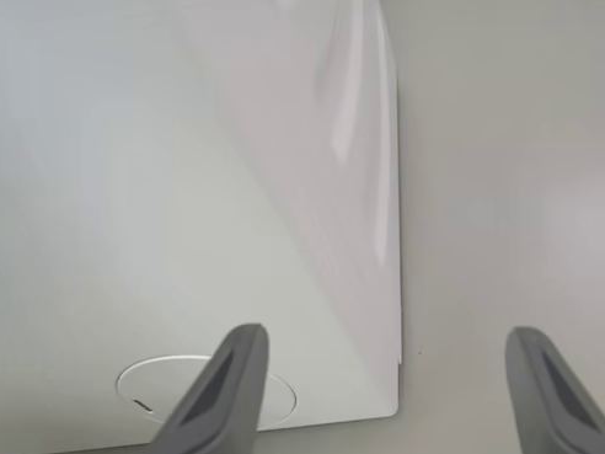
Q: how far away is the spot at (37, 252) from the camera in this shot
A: About 10.7 in.
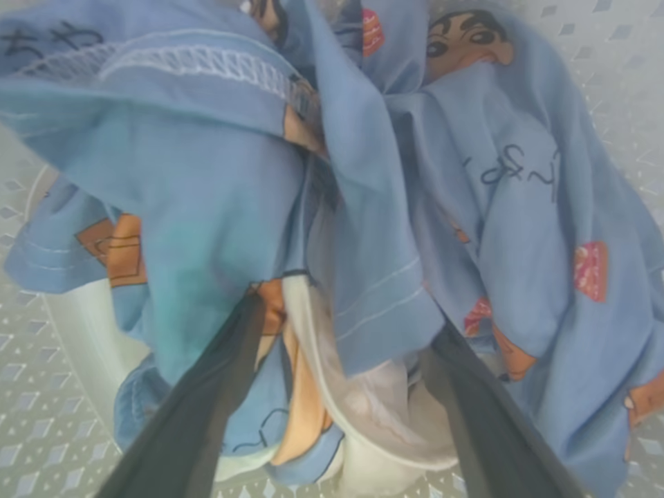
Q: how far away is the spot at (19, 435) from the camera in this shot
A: About 4.7 in.
